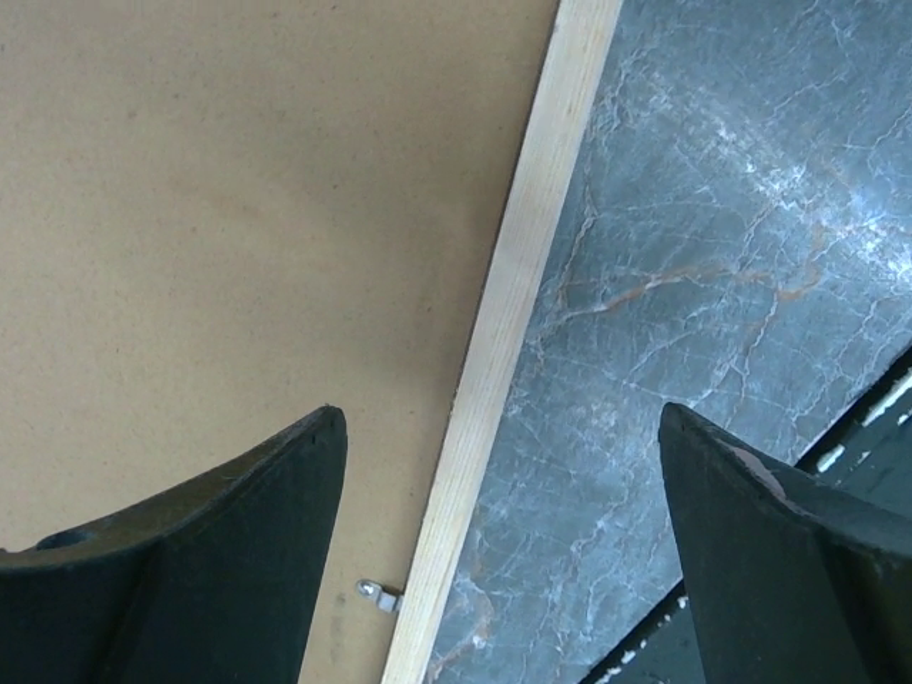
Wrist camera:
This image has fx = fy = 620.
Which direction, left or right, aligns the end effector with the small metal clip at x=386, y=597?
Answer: Left
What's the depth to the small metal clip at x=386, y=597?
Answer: Approx. 23.9 cm
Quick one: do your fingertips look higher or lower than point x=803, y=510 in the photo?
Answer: Higher
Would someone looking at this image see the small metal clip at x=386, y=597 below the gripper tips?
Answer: Yes
